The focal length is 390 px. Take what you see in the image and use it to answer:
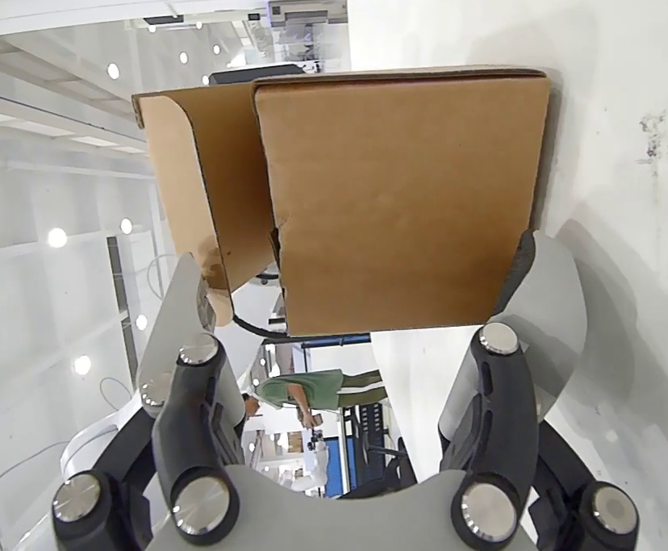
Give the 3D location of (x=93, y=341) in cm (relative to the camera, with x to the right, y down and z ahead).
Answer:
(-266.2, 72.0, 438.5)

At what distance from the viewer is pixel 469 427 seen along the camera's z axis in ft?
0.259

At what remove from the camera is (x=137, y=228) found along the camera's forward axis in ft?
16.285

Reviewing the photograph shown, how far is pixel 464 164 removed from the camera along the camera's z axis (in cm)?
10.5

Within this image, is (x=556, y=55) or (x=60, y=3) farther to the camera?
(x=60, y=3)

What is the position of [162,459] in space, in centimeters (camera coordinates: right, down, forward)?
(-3.1, 3.2, 7.2)

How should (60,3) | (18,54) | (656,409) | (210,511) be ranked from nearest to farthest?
(210,511), (656,409), (60,3), (18,54)

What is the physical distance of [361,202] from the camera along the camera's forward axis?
4.40 inches

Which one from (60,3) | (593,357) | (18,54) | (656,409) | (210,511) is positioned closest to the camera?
(210,511)

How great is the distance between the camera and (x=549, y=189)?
0.362ft

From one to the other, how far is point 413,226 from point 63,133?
4.767 meters

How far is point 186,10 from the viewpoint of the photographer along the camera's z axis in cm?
289.6

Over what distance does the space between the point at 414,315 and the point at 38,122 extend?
14.762ft

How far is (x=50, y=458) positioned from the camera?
12.987ft

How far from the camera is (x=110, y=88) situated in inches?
157.59

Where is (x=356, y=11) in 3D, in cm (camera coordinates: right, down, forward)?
(2.2, -35.2, 48.7)

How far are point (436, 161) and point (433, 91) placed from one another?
1.9cm

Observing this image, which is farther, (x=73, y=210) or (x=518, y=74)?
(x=73, y=210)

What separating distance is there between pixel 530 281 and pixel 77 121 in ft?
15.639

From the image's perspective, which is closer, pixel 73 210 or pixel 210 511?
pixel 210 511

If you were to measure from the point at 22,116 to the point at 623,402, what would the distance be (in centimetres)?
451.4

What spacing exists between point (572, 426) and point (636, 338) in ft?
0.147

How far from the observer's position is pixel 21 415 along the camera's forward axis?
3.691 metres
